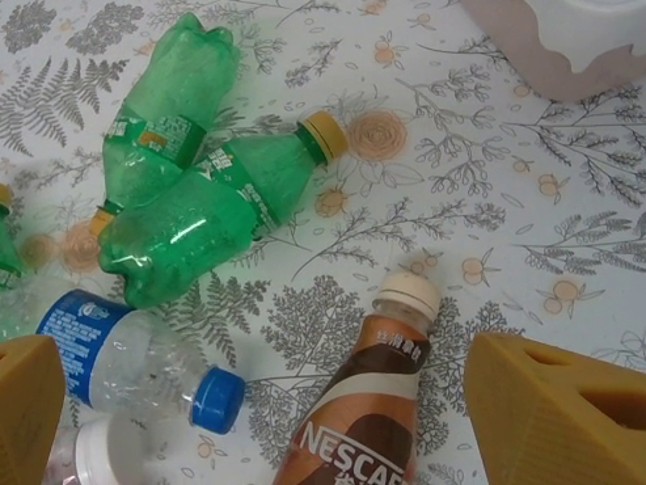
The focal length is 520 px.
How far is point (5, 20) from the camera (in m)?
0.502
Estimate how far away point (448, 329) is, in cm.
28.2
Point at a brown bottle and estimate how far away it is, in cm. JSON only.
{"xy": [354, 438], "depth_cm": 22.2}
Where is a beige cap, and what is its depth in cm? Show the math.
Location: (404, 287)
Edges: (383, 281), (439, 303)
Apparent span = √((439 − 383)² + (303 − 281)²) = 60 px
True span ≈ 3.0 cm
Depth = focal length × true span ÷ apparent span = 520 × 3.0 ÷ 60 = 26.0 cm
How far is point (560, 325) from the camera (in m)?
0.269
